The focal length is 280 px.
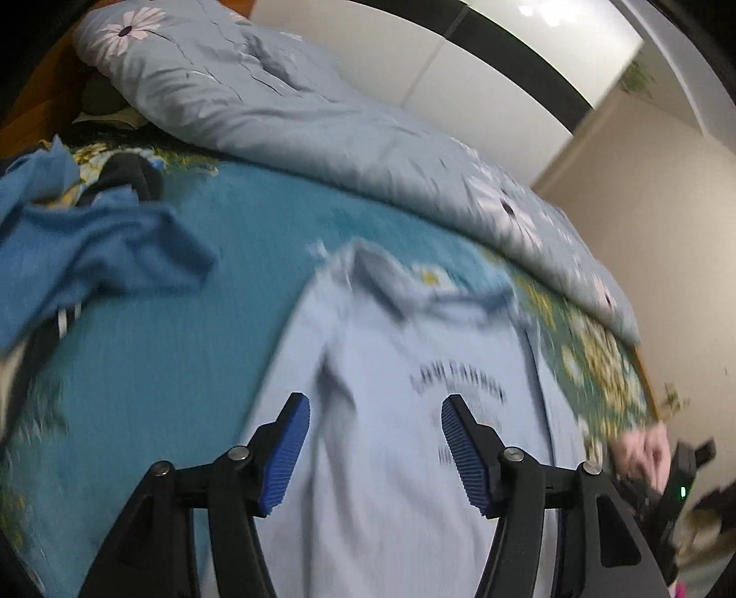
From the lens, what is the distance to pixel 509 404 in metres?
0.303

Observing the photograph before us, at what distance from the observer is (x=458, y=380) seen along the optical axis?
28.8 cm

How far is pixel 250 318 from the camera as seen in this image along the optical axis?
0.771ft

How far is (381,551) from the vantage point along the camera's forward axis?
156mm

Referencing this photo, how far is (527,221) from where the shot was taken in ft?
1.762

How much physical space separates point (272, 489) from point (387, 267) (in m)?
0.244

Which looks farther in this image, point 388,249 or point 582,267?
point 582,267

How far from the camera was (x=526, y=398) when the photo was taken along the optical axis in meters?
0.322

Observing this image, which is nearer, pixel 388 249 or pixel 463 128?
pixel 388 249

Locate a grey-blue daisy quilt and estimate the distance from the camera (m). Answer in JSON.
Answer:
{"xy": [322, 120], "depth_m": 0.430}

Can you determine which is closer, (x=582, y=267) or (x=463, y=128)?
(x=582, y=267)

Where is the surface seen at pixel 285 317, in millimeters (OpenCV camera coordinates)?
(-80, -2, 252)

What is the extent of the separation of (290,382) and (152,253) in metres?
0.168

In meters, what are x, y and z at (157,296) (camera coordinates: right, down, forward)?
(-0.195, -0.021, 0.199)

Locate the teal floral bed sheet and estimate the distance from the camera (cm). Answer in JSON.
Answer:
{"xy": [184, 368], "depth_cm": 18.2}

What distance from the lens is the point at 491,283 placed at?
0.453m

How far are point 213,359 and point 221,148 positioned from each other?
1.160 ft

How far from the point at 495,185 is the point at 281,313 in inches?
26.18

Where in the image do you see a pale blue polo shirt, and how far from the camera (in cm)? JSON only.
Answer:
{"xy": [391, 391], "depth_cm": 24.7}

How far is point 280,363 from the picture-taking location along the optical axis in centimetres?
20.1
